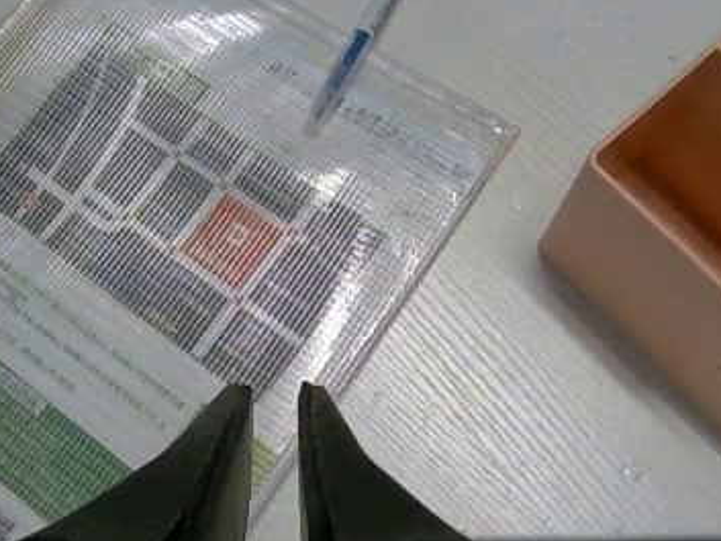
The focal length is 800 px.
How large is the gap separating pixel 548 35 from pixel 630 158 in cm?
8.1

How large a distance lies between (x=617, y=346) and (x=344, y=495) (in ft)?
0.873

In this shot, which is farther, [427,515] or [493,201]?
[493,201]

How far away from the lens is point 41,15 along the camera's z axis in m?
0.385

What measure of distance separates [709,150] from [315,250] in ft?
0.524

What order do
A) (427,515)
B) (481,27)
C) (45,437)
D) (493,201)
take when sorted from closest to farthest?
(427,515) < (45,437) < (493,201) < (481,27)

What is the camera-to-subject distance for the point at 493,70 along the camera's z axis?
0.376 metres

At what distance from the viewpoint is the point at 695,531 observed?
313 millimetres

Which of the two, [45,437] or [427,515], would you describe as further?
[45,437]

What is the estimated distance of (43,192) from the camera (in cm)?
35.8

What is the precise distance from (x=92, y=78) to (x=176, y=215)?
0.082 metres

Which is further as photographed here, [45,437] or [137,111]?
[137,111]

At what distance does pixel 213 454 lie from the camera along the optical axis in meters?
0.105

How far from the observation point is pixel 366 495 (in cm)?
9.3

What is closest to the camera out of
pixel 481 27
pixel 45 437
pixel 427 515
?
pixel 427 515

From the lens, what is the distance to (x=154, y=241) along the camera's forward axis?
35.1 cm

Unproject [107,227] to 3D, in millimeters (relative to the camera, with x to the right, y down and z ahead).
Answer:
(-114, -19, 353)

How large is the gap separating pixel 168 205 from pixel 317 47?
0.334 ft

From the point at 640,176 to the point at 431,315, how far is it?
109 mm

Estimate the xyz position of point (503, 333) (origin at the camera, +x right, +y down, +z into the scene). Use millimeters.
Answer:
(59, 27, 338)

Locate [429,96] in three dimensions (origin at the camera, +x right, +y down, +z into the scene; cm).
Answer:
(3.1, -7.8, 37.0)

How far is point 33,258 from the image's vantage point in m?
0.348

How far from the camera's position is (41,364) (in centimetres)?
33.4
